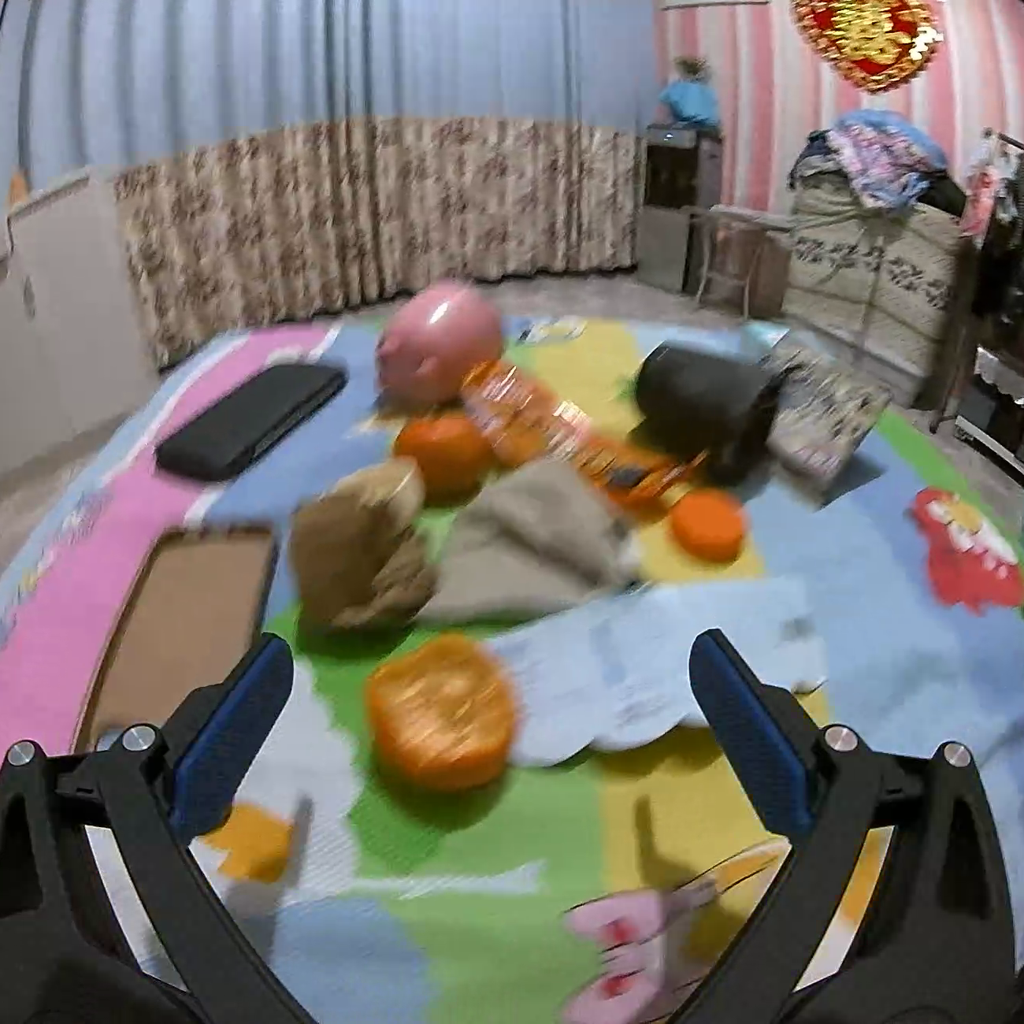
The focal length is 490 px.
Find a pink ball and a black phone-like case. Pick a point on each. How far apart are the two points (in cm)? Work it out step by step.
Pink ball: pixel (440, 346), depth: about 29.4 cm
Black phone-like case: pixel (253, 418), depth: about 29.9 cm
Offset in the image plane: about 13.5 cm
Depth offset = 29.9 - 29.4 = 0.5 cm
Total distance = sqrt(offset in the image plane^2 + depth offset^2) = sqrt(13.5^2 + 0.5^2) = 13.5 cm
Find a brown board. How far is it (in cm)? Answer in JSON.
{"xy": [189, 606], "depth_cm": 18.6}
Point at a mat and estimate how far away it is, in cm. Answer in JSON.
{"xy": [488, 905], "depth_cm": 10.0}
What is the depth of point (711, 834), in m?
0.114
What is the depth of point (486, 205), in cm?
220.8
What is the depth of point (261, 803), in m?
0.124
